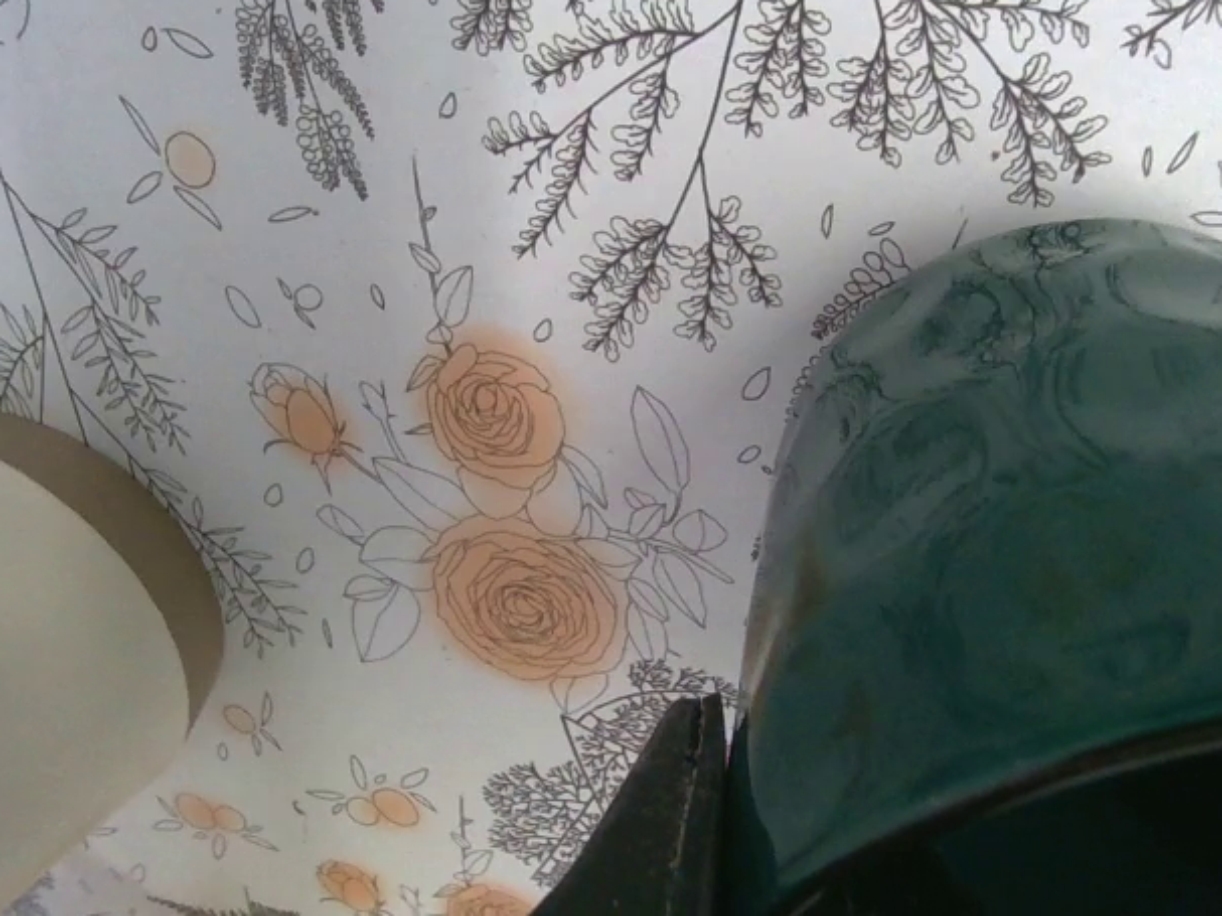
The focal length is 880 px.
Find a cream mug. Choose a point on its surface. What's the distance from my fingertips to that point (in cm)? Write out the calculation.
Where the fingertips would meet: pixel (755, 745), depth ≈ 9.5 cm
Cream mug: pixel (3, 635), depth ≈ 14.4 cm
Forward = object depth - fingertip depth = 14.4 - 9.5 = 4.9 cm
Right of the fingertips ≈ -12.5 cm
Down from the fingertips ≈ 0.0 cm
Total distance = √(forward² + right² + down²) = √(4.9² + (-12.5)² + 0.0²) = 13.4 cm
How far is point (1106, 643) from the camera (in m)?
0.060
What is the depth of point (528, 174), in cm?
13.6
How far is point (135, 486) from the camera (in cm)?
17.8
